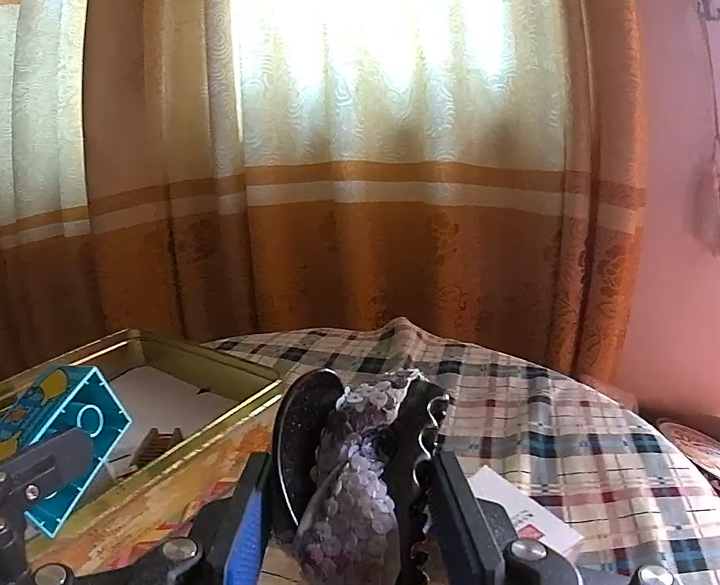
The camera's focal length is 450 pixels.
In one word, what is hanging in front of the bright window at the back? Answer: Curtains
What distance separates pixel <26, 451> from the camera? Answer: Its depth is about 10.9 cm.
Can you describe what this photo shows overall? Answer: A gripper holds a dark item covered in pale, shiny sequins above a surface covered with a plaid cloth. To the left is an open gold-edged box with a turquoise object in it, and a white card or packet lies on the right. Orange and cream curtains hang in front of a bright window, beside a pink wall.
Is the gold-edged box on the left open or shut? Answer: Open
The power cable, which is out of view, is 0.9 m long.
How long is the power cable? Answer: 0.9 m
